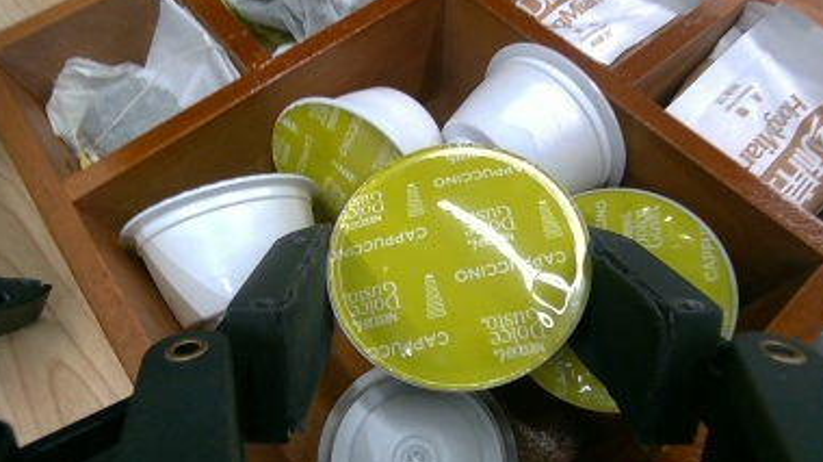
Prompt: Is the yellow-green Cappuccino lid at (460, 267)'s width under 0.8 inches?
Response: No

